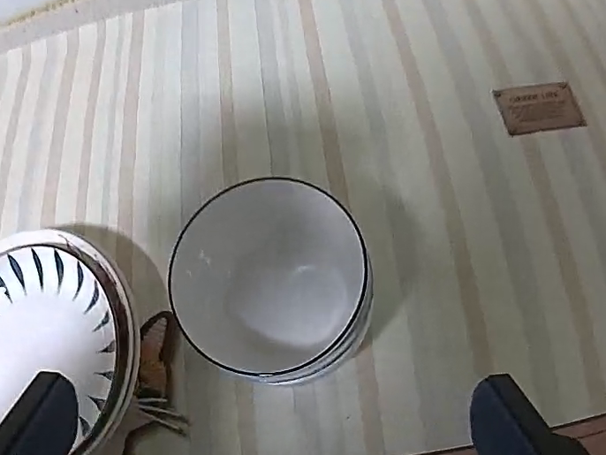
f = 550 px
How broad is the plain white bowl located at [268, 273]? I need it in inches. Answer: 4.5
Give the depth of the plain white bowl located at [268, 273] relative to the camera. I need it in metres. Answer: 0.374
